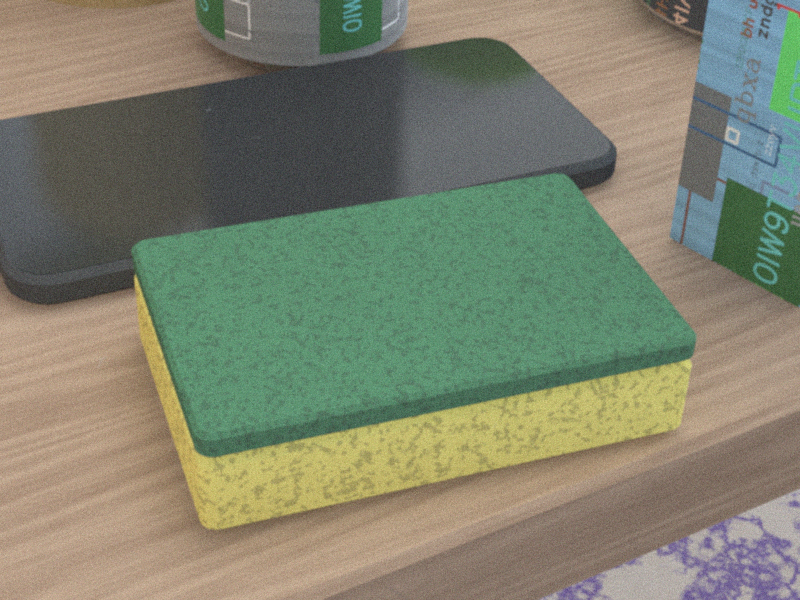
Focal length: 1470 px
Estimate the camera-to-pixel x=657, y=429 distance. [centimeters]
Its depth is about 30.1 centimetres.

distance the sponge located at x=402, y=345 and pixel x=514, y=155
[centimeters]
roughly 10.7 centimetres

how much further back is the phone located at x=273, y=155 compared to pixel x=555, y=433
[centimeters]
It's 8.2 centimetres deeper.

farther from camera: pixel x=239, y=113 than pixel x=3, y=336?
yep

